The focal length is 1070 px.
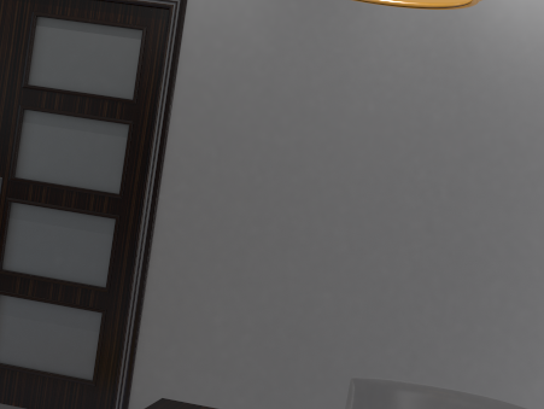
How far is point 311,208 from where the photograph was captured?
192 inches

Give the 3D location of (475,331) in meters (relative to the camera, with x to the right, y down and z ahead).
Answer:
(0.90, 0.56, 4.71)

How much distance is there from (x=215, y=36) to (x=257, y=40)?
20 centimetres

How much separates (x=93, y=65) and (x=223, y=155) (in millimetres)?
779

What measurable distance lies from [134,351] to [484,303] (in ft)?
5.38

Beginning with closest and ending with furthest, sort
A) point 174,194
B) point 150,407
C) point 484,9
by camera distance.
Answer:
point 150,407, point 484,9, point 174,194

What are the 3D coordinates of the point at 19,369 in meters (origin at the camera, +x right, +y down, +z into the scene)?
(-1.21, 0.79, 5.20)

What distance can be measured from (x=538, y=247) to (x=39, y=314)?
2376mm

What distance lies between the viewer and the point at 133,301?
5.04m

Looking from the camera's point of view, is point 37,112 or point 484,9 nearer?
point 484,9

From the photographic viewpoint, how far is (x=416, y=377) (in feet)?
15.7

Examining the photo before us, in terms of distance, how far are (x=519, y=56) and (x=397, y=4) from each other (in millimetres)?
3812

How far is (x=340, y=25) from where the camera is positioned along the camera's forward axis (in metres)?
4.83

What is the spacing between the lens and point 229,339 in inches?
195

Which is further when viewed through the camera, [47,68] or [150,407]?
[47,68]

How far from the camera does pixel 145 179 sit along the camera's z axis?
503cm

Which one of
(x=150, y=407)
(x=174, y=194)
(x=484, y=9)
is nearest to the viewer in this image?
(x=150, y=407)

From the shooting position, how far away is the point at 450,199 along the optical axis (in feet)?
15.5

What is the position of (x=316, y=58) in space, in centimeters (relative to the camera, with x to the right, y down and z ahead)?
(20, -66, 486)

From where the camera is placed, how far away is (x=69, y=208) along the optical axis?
514cm

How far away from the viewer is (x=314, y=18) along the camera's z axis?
15.9 ft

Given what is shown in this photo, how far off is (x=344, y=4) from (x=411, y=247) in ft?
3.75
